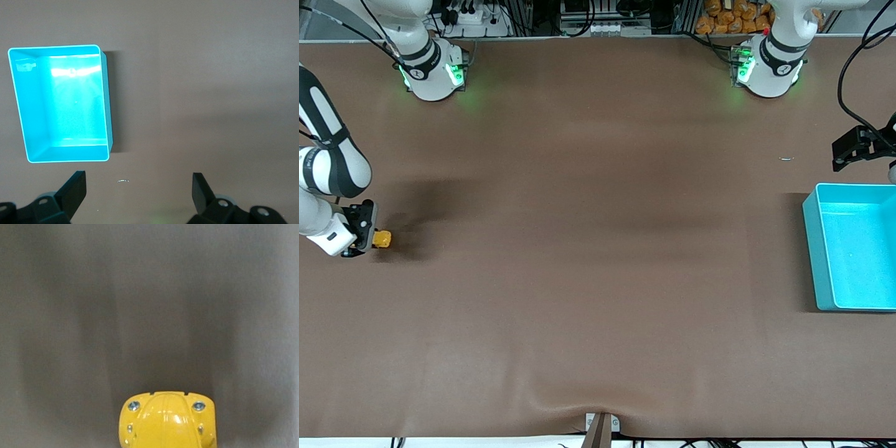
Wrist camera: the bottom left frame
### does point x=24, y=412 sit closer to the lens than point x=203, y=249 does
no

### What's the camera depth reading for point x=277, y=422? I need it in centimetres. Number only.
15.6

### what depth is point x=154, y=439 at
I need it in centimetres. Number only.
13.3

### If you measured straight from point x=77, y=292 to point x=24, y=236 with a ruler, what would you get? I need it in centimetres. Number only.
3.9

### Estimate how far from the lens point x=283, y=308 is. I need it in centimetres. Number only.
15.3

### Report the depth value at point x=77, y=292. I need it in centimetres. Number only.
17.6

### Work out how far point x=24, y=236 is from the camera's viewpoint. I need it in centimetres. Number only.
18.0

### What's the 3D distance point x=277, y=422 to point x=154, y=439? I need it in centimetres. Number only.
6.6

